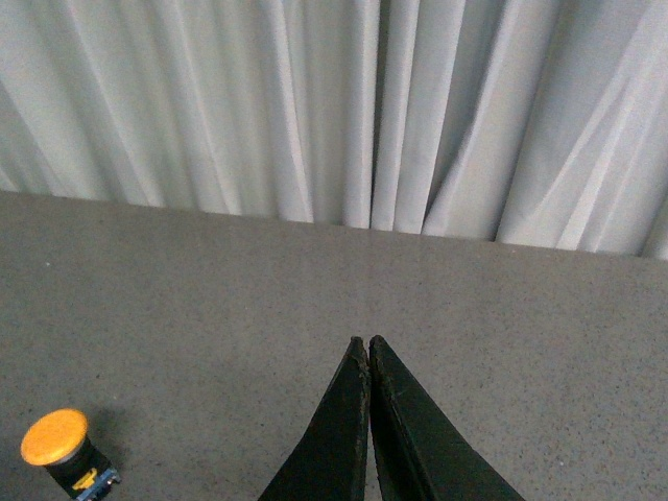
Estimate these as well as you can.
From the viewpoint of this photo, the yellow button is 10.2 in away.
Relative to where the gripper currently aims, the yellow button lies 7.2 in to the left and 6.3 in down.
